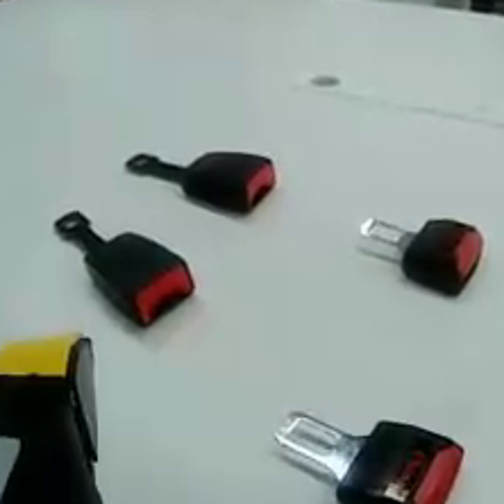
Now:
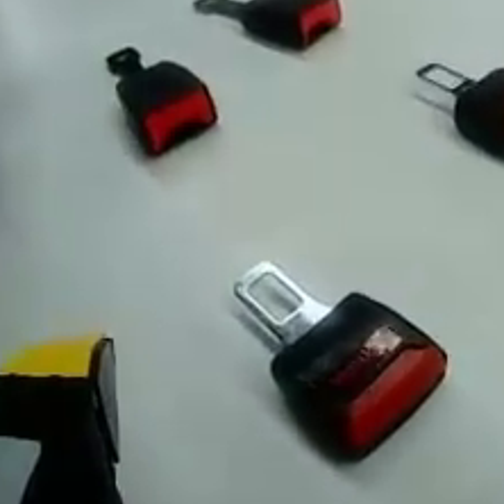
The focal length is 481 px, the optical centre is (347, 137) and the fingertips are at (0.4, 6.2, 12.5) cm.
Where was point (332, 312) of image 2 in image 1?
[369, 439]
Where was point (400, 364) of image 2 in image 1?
[437, 463]
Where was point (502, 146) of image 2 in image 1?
[448, 285]
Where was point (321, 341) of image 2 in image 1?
[370, 462]
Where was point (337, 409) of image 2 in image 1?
out of view
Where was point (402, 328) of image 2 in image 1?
[429, 437]
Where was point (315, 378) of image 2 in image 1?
[381, 489]
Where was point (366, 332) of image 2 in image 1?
[404, 446]
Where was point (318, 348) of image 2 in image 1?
[371, 467]
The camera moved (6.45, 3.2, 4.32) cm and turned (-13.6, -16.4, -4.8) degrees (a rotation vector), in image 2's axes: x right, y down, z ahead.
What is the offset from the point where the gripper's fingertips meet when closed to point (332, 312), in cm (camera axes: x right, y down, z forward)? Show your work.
Match in image 1: (369, 439)
Lens distortion: noticeable, but triangulation still works here
With the camera's turn undone = (369, 439) rotated by (13.6, 16.4, 4.8) degrees = (483, 314)
Shift in x = 483 − 332 = 151 px
Pixels from centre = 483 − 347 = 136 px
Depth = (focal length × move right − pixels from centre × move ahead) / shift = (481 × 6.45 − 136 × 4.32) / 151 = (3102.45 − 587.52) / 151 = 2514.93 / 151 = 16.7 cm
Right of the camera ≈ -0.6 cm
Down from the camera ≈ 6.3 cm
Offset = (right, down, depth) − fingertips = (-0.6, 6.3, 16.7) − (0.4, 6.2, 12.5) = (-1.0, 0.1, 4.2) cm
Between the fingers? no
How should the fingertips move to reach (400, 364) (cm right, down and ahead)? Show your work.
Match in image 1: (437, 463)
Lens distortion: noticeable, but triangulation still works here
With the camera's turn undone = (437, 463) rotated by (13.6, 16.4, 4.8) degrees = (547, 348)
Shift in x = 547 − 400 = 147 px
Pixels from centre = 547 − 347 = 200 px
Depth = (focal length × move right − pixels from centre × move ahead) / shift = (481 × 6.45 − 200 × 4.32) / 147 = (3102.45 − 864) / 147 = 2238.45 / 147 = 15.2 cm
Right of the camera ≈ 1.8 cm
Down from the camera ≈ 7.8 cm
Offset = (right, down, depth) − fingertips = (1.8, 7.8, 15.2) − (0.4, 6.2, 12.5) = (1.4, 1.6, 2.7) cm
Between the fingers? no
